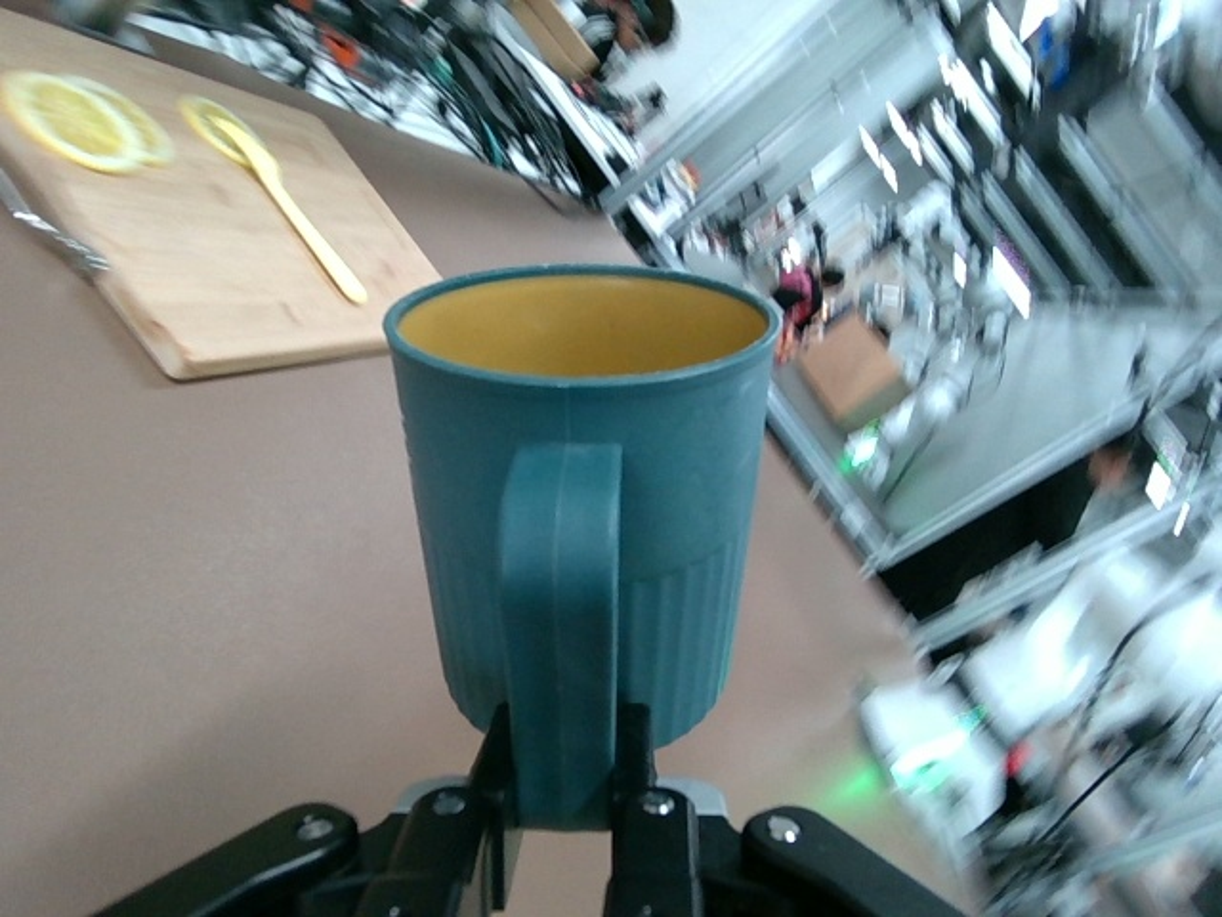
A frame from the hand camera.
[request] Can I get the width of the cup? Use cm.
[reply] 6.4
[request] Length of the cup? Use cm.
[reply] 12.1
[request] How far away from the viewer does the cup sit? Use cm.
[reply] 11.0
